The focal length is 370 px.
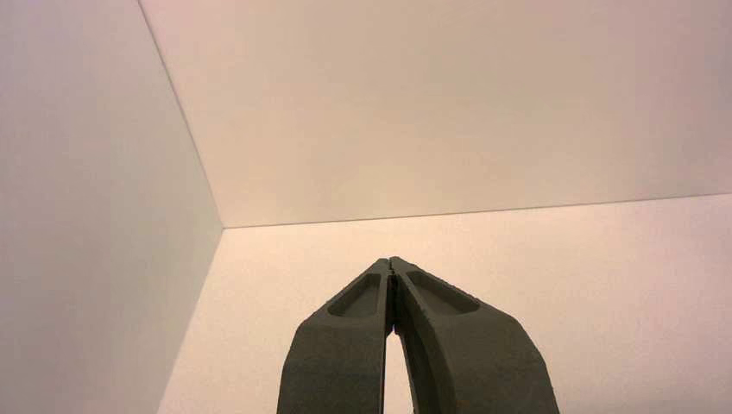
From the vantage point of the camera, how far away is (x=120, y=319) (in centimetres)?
43.7

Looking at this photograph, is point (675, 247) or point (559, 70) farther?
point (675, 247)

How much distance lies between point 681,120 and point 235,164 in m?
0.744

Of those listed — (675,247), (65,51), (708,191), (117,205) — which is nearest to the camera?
(65,51)

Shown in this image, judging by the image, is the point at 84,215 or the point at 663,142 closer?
the point at 84,215

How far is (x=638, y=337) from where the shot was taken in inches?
19.81

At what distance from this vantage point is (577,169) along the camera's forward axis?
65.8 cm

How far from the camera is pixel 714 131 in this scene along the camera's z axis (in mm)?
620

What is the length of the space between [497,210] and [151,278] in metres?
0.584

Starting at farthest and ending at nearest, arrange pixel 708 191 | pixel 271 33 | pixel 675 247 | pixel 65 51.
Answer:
pixel 708 191
pixel 675 247
pixel 271 33
pixel 65 51

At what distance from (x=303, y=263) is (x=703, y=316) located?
0.597 meters

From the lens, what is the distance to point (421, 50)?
530 millimetres

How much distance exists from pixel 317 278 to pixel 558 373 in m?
0.369

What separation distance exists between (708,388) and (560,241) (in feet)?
0.853

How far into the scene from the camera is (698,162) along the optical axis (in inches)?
25.85

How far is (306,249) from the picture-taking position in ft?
2.192

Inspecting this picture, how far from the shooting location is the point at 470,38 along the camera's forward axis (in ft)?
1.714

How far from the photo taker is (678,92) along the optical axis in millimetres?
577

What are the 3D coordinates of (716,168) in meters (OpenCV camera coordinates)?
(0.634, -0.070, 0.666)

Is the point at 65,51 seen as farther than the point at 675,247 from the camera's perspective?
No

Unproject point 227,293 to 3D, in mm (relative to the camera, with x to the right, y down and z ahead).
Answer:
(-224, 141, 609)

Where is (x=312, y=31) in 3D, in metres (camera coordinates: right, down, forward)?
(-0.072, -0.242, 0.511)

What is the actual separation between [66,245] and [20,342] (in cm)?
9.3
